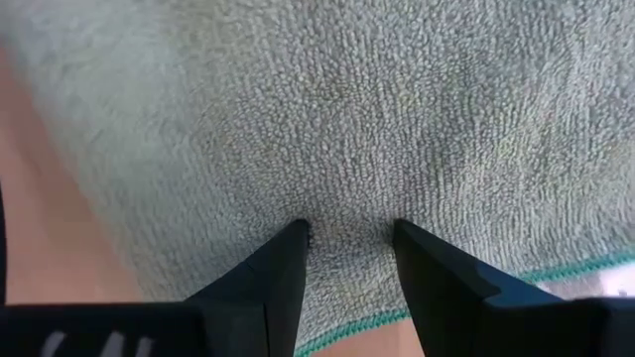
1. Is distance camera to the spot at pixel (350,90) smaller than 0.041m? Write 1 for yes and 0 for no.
0
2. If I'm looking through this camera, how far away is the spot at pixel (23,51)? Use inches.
Around 3.1in.
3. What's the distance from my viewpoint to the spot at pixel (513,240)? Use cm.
11.5cm or so.
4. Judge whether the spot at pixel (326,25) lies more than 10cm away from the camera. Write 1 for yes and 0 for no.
0
